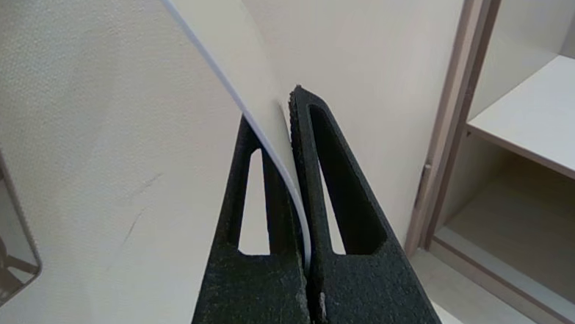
How far apart are point (153, 145) and point (170, 154) in real space, point to point? Give it in centimetres.
Answer: It's about 1.8 centimeters.
Now find how far point (9, 65) is from point (449, 62). Give it in centimetres.
Answer: About 82.6 centimeters, straight-line.
Tell me the distance between the camera and point (153, 145). Give it in centimetres.
Answer: Close to 28.0 centimeters.
What's the distance to point (170, 154) from the camera position? Give it in centimetres.
Answer: I'd say 29.6 centimeters.
I'm trying to figure out if point (498, 206) or point (490, 15) is closer to the camera. Which?
Answer: Point (490, 15) is closest.
